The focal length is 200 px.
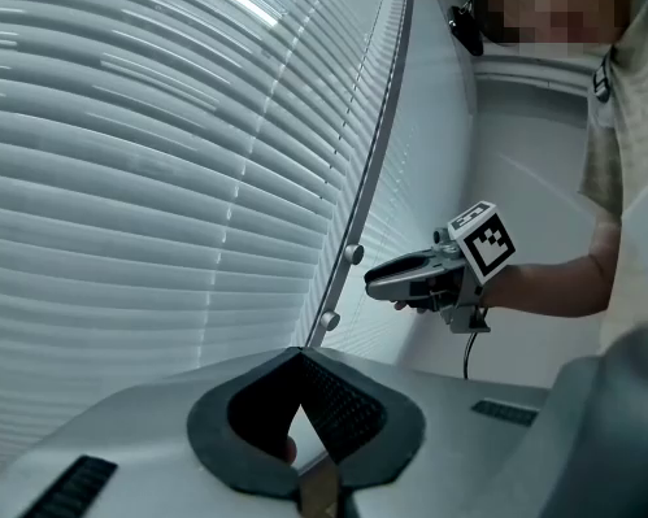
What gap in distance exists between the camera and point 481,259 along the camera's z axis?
0.195 m

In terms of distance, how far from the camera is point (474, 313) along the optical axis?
0.231 meters

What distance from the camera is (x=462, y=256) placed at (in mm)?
221

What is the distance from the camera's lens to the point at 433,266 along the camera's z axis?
0.797 feet

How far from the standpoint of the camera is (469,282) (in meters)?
0.213

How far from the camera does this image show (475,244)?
7.69 inches

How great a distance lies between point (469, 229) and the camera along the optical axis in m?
0.195

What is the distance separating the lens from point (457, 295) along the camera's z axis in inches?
8.91

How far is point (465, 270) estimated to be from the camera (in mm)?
212

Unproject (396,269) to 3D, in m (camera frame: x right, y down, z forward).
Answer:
(0.111, 0.016, 0.296)
